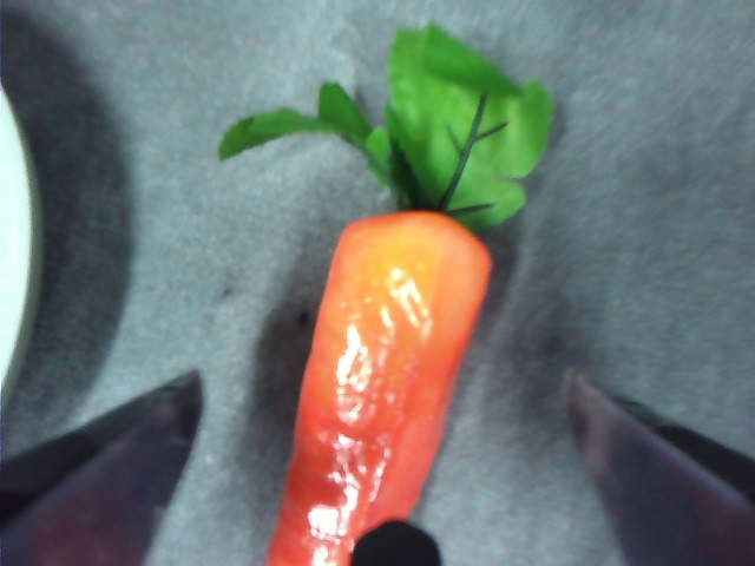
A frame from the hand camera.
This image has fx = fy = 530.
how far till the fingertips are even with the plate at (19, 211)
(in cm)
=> 2.4 centimetres
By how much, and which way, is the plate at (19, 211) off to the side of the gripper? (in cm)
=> left: 9.8 centimetres
